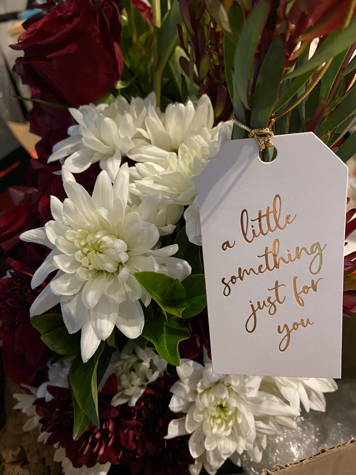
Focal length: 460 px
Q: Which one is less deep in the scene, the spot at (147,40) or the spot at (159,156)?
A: The spot at (159,156).
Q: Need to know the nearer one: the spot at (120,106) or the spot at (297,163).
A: The spot at (297,163).
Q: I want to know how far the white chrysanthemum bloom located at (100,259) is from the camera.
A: About 18.5 centimetres.
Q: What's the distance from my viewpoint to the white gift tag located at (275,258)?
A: About 17.0 centimetres.
